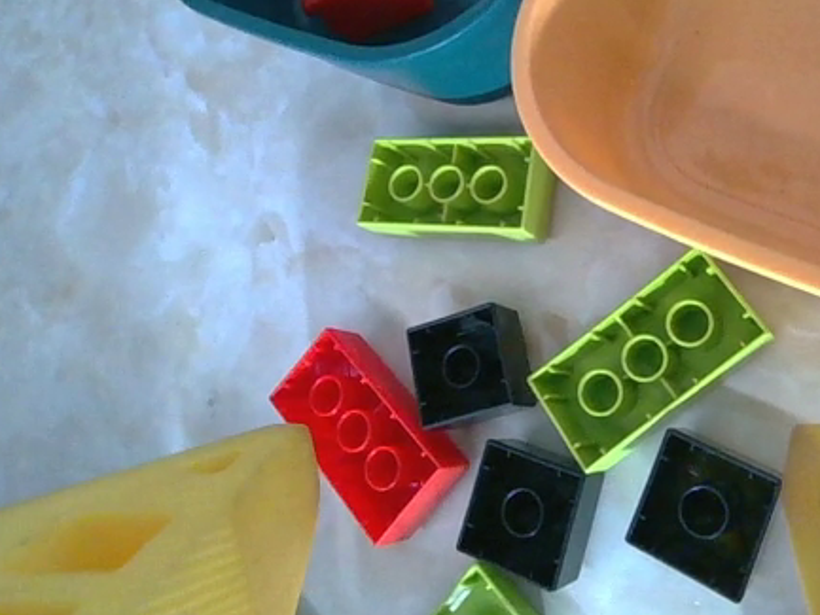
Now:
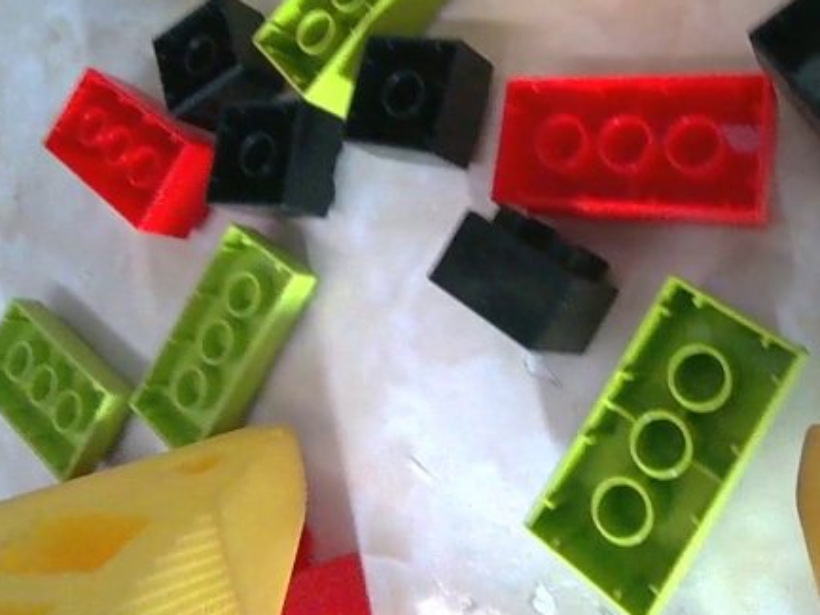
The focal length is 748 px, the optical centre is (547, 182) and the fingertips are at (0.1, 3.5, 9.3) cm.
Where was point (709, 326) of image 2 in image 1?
out of view
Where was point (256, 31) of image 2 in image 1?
[532, 368]
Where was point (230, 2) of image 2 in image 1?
[499, 317]
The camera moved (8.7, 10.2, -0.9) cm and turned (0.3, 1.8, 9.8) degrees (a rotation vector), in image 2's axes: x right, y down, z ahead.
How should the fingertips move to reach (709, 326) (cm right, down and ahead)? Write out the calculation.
In image 1: out of view, so can't triangulate
Estimated depth ≈ 16.3 cm
Right of the camera = (x - centre x) · depth / focal length = (709 - 547) · 16.3 / 748 = 3.5 cm
Down from the camera = (y - centre y) · depth / focal length = (326 - 182) · 16.3 / 748 = 3.1 cm
Offset = (right, down, depth) - fingertips = (3.5, 3.1, 16.3) - (0.1, 3.5, 9.3) = (3.4, -0.4, 7.0) cm
Between the fingers? no
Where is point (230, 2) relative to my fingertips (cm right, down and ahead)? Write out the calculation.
In image 1: (499, 317)
Lens distortion: small
With the camera's turn undone = (499, 317) rotated by (-0.3, -1.8, -9.8) degrees = (500, 330)
Parallax in y = 330 - 2 = 328 px
Pixels from centre = 330 - 182 = 148 px
Depth = (focal length · move down - pixels from centre · move ahead) / parallax = (748 · 10.2 - 148 · (-0.9)) / 328 = (7629.6 - (-133.2)) / 328 = 7762.8 / 328 = 23.7 cm
Right of the camera ≈ -10.2 cm
Down from the camera ≈ -5.7 cm
Offset = (right, down, depth) - fingertips = (-10.2, -5.7, 23.7) - (0.1, 3.5, 9.3) = (-10.3, -9.2, 14.4) cm
Between the fingers? no
